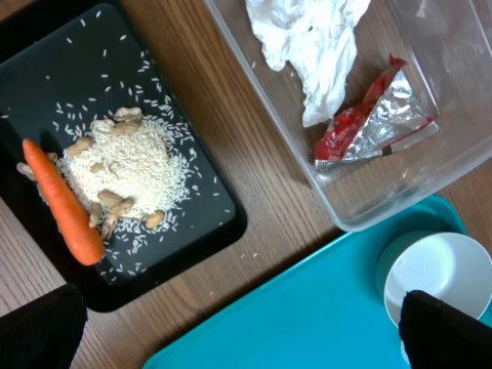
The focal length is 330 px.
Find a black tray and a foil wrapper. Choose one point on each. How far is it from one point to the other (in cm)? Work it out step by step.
Black tray: at (32, 66), depth ≈ 31.5 cm
Foil wrapper: at (380, 127), depth ≈ 31.3 cm
Difference in the image plane ≈ 33.6 cm
Depth difference = 31.5 − 31.3 = 0.2 cm
Total distance = √(difference in the image plane² + depth difference²) = √(33.6² + 0.2²) = 33.6 cm
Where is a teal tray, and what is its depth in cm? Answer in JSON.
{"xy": [310, 322], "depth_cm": 39.0}
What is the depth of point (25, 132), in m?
0.33
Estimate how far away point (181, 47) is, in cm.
32.5
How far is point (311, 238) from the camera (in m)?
0.37
